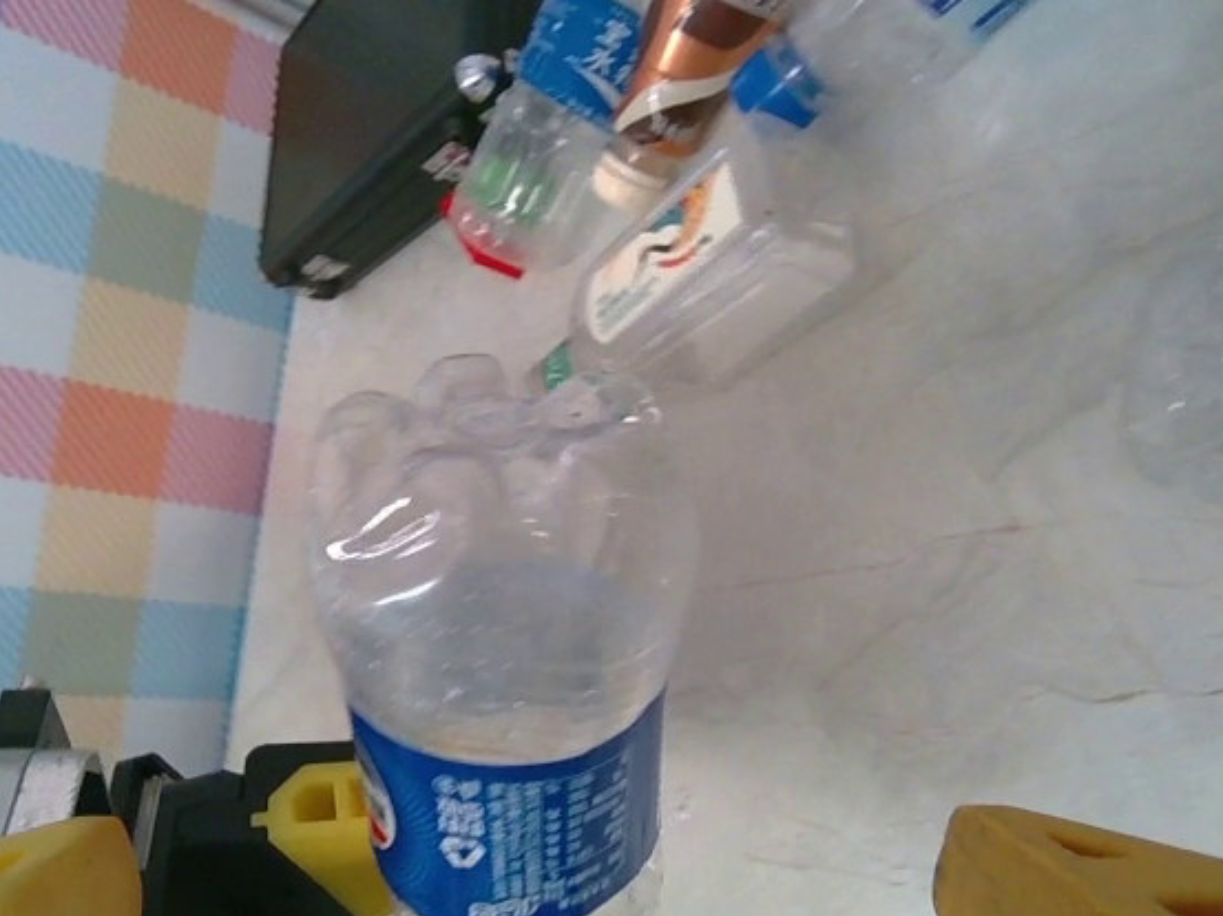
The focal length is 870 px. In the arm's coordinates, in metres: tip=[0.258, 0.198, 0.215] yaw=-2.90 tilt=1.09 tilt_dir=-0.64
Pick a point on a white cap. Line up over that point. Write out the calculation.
White cap: at (631, 189)
Going straight down, the gripper lands at: (1170, 819)
Error right in the picture ≈ -0.141 m
Error up in the picture ≈ 0.262 m
Picture right, in the arm's axes = (cos(yaw), sin(yaw)) = (cos(-2.90), sin(-2.90)) = (-0.971, -0.239)
Picture up, in the arm's axes = (-sin(yaw), cos(yaw)) = (0.239, -0.971)
Move = error right × picture right + error up × picture up = -0.141 × (-0.971, -0.239) + 0.262 × (0.239, -0.971) = (0.200, -0.221) m
Target = tip + move = (0.258, 0.198) + (0.200, -0.221) = (0.458, -0.023) m
Length of the move = √(0.200² + (-0.221)²) = 0.298 m
Lined up already (within 0.02 m)? 0.298 ≥ 0.02, so no
